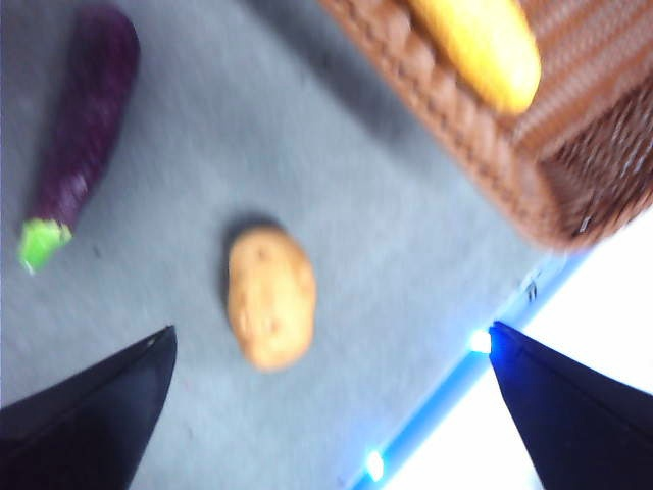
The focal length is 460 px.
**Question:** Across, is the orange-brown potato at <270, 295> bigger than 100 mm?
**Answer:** no

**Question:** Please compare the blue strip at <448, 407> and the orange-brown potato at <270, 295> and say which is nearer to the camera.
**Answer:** the orange-brown potato

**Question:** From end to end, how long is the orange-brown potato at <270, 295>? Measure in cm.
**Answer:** 9.4 cm

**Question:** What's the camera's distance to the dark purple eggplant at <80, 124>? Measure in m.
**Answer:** 0.285 m

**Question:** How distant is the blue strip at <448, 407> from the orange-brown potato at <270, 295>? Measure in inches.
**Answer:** 7.6 in

